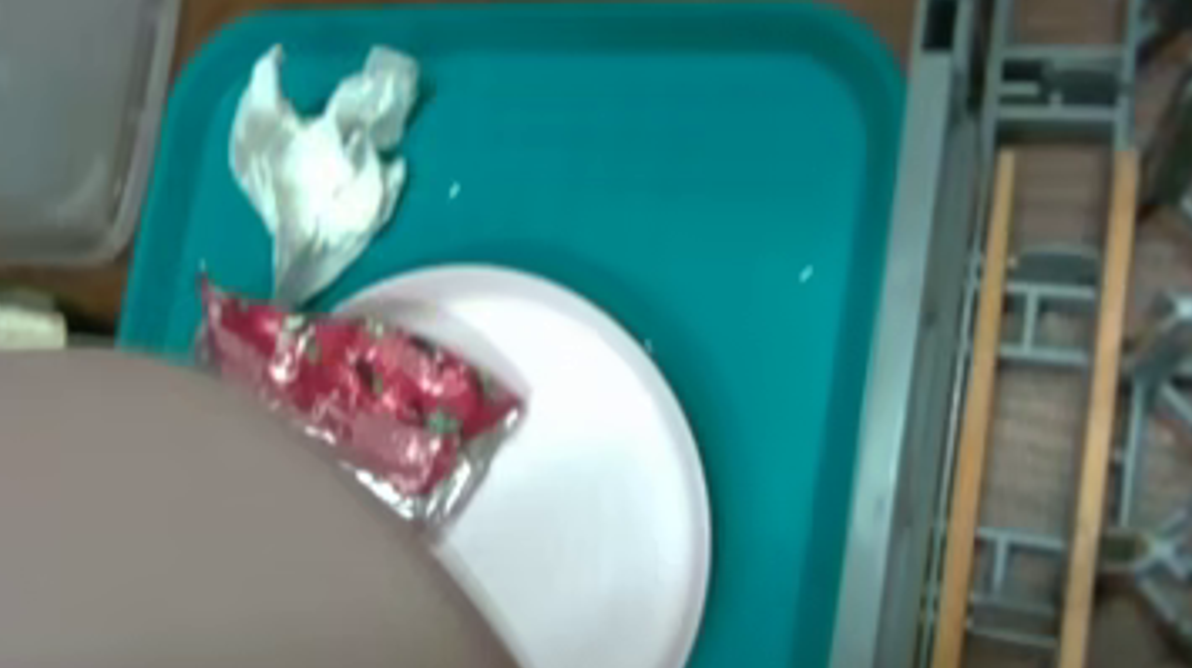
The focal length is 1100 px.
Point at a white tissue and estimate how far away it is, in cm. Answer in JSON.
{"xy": [313, 176], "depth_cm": 41.0}
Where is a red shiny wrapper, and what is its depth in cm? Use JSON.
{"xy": [381, 394], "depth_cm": 37.6}
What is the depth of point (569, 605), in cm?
36.4
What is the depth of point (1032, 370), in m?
0.316
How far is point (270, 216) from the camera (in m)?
0.412
